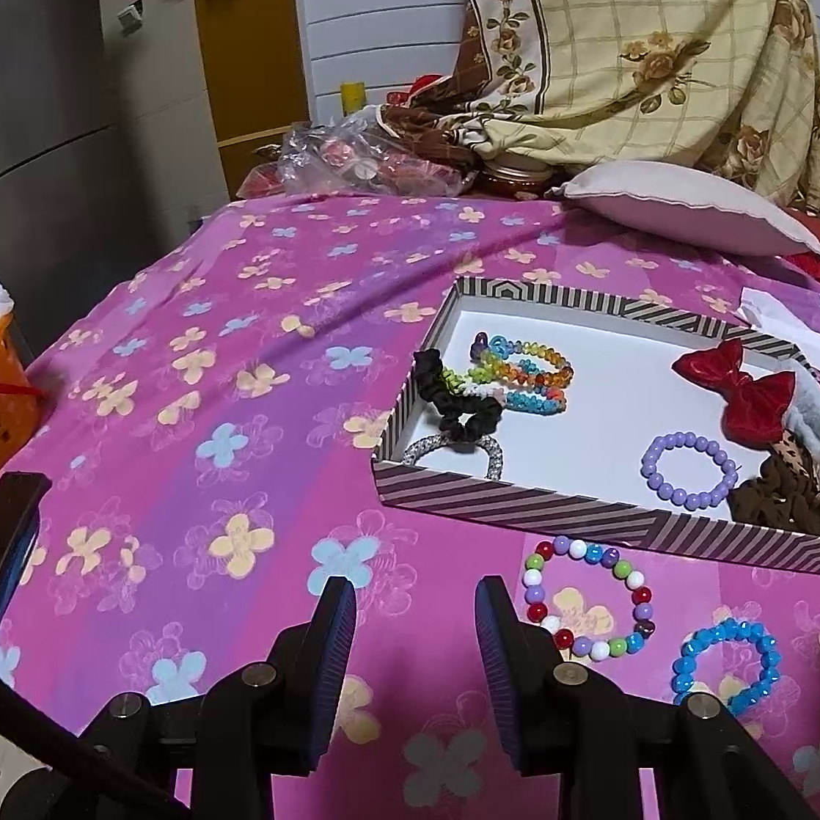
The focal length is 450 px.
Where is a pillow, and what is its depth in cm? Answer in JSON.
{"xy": [683, 204], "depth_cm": 41.7}
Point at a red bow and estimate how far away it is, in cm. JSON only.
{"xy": [752, 419], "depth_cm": 26.2}
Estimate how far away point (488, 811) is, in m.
0.147
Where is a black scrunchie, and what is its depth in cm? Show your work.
Location: (451, 406)
Edges: (414, 370), (489, 434)
Size in the image = √((489 − 414)² + (434 − 370)²) = 99 px
Real size ≈ 6.0 cm
Depth = focal length × real size / size in the image = 450 × 6.0 / 99 = 27.3 cm
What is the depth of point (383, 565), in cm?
23.2
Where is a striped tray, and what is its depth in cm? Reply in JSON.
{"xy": [418, 488], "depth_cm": 23.5}
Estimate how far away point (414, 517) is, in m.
0.251
